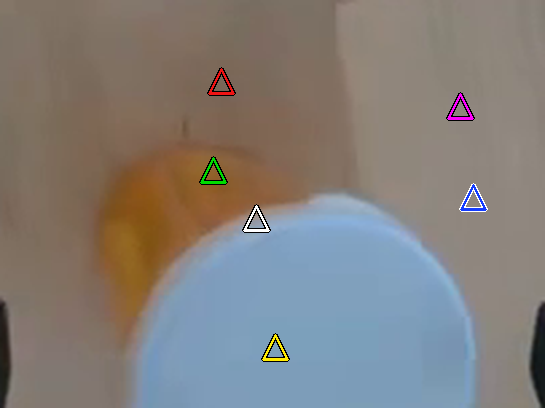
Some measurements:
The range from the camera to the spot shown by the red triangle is 16.1 centimeters.
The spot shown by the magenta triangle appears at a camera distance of 17.5 centimeters.
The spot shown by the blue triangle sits 18.1 centimeters from the camera.
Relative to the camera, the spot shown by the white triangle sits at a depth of 10.0 centimeters.
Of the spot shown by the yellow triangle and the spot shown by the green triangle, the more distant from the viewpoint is the spot shown by the green triangle.
